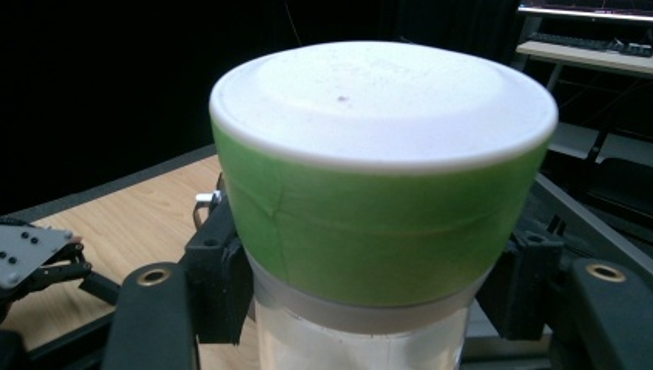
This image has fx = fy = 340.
**Question:** Estimate the camera's range to the spot at pixel <568, 315>. Use centimeters. Answer in a sentence.
**Answer:** Its depth is about 6.5 cm.

**Question:** Tell me which of the spot at pixel <183, 171> and the spot at pixel <341, 214> sits nearer to the lens. Answer in a sentence.
**Answer:** The spot at pixel <341, 214> is closer.

**Question:** Distance of the spot at pixel <341, 214> relative to the spot at pixel <101, 202>, in centimeters? Tell me briefly.
**Answer:** Roughly 48.9 cm.

**Question:** For the spot at pixel <533, 45> and the spot at pixel <93, 253>, how much farther from the camera is the first, in centimeters? Answer in a sentence.
**Answer:** Depth difference is 105.2 cm.

**Question:** Looking at this photo, what's the depth of the spot at pixel <101, 202>, in centimeters? Tell me briefly.
**Answer:** Maybe 43.7 cm.

**Question:** If you stretched a string from the spot at pixel <568, 315> straight to the spot at pixel <365, 325>, how long would it be, in centimeters? Tell me briefly.
**Answer:** ~4.0 cm

**Question:** How far is the spot at pixel <365, 325> from where the picture was taken, in centimeters? Tell me briefly.
**Answer:** 6.2 cm from the camera.

